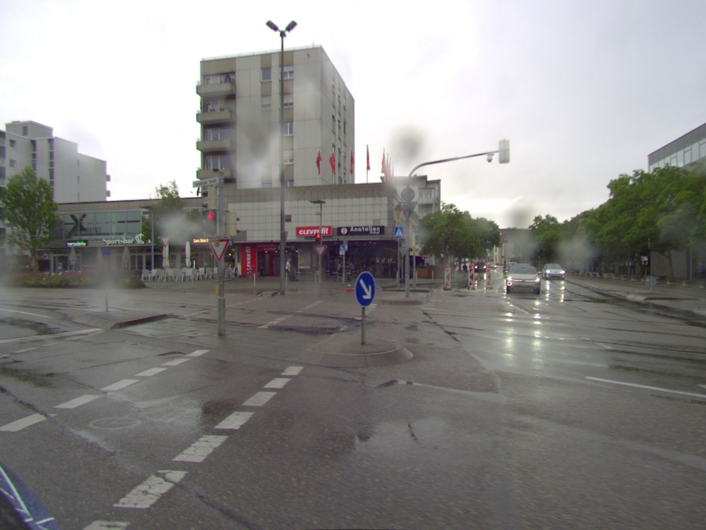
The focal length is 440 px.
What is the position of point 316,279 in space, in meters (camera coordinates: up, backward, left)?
(-1.19, -36.86, 3.10)

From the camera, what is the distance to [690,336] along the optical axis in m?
9.63

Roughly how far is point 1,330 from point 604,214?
58.8m

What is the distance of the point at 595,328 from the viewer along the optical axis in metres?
10.7

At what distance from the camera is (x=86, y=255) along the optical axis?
50897mm

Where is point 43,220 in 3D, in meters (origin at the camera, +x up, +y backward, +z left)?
(4.23, -43.06, 30.12)

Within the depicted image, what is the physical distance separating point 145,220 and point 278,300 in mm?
23956

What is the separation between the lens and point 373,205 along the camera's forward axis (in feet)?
120

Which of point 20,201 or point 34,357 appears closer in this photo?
point 34,357

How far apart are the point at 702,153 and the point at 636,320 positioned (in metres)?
49.0

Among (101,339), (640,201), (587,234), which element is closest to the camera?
(101,339)

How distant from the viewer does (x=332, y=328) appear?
11.1m

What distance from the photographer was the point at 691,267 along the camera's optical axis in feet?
168

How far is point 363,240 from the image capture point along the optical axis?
120 ft

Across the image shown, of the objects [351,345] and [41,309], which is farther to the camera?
[351,345]

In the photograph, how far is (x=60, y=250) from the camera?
4781 centimetres

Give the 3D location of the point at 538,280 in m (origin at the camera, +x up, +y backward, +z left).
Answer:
(-0.80, -23.39, -9.90)

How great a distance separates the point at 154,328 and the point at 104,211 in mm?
41703

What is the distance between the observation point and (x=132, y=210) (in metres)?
45.7

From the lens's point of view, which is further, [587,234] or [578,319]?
[587,234]

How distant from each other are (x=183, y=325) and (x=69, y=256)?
39004 mm

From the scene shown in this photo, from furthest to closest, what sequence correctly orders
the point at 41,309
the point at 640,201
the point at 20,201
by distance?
the point at 640,201
the point at 20,201
the point at 41,309

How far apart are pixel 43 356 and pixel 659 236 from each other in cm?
5292
